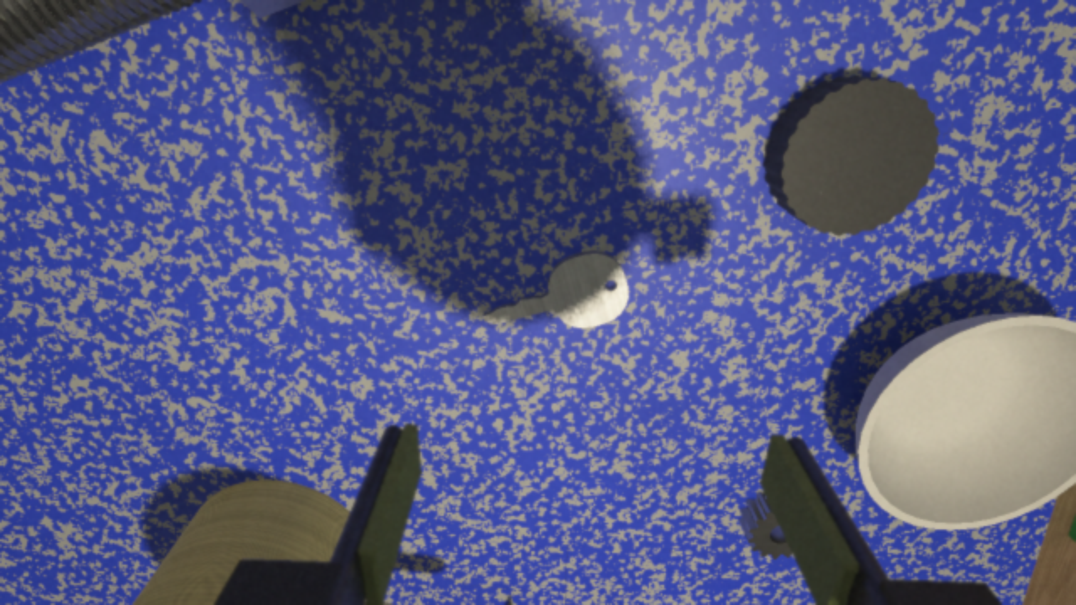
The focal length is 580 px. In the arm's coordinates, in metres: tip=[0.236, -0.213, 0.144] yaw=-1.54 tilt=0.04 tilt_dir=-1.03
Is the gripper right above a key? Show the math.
Key: pixel (574, 293)
Where the gripper would land: (565, 281)
Offset right in the picture ≈ 0.003 m
Offset up in the picture ≈ -0.004 m
Picture right, in the arm's axes = (cos(yaw), sin(yaw)) = (cos(-1.54), sin(-1.54)) = (0.031, -1.000)
Picture up, in the arm's axes = (-sin(yaw), cos(yaw)) = (1.000, 0.031)
Move = offset right · picture right + offset up · picture up = 0.003 · (0.031, -1.000) + (-0.004) · (1.000, 0.031) = (-0.004, -0.003) m
New position = tip + move = (0.236, -0.213) + (-0.004, -0.003) = (0.232, -0.216) m
Distance to move = √((-0.004)² + (-0.003)²) = 0.005 m
Lined up (within 0.02 m)? 0.005 < 0.02, so yes
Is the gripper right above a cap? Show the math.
Cap: pixel (851, 153)
Where the gripper would land: (565, 281)
Offset right in the picture ≈ 0.079 m
Offset up in the picture ≈ 0.045 m
Picture right, in the arm's axes = (cos(yaw), sin(yaw)) = (cos(-1.54), sin(-1.54)) = (0.031, -1.000)
Picture up, in the arm's axes = (-sin(yaw), cos(yaw)) = (1.000, 0.031)
Move = offset right · picture right + offset up · picture up = 0.079 · (0.031, -1.000) + 0.045 · (1.000, 0.031) = (0.047, -0.078) m
New position = tip + move = (0.236, -0.213) + (0.047, -0.078) = (0.283, -0.291) m
Distance to move = √(0.047² + (-0.078)²) = 0.091 m
Lined up (within 0.02 m)? 0.091 ≥ 0.02, so no
